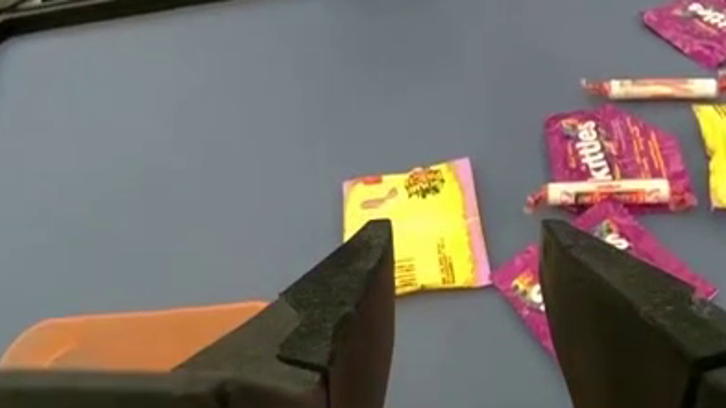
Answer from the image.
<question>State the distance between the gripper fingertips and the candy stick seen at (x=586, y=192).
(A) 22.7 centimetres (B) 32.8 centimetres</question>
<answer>A</answer>
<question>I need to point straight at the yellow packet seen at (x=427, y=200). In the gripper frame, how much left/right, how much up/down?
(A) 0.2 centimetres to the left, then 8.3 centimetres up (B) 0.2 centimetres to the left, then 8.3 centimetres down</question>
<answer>B</answer>
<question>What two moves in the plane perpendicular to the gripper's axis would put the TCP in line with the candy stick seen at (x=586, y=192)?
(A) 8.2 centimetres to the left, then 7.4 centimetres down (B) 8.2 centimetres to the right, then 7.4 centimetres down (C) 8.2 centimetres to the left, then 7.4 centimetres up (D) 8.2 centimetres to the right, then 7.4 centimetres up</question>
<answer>B</answer>
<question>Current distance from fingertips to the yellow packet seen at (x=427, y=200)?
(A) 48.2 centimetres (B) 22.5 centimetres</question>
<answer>B</answer>
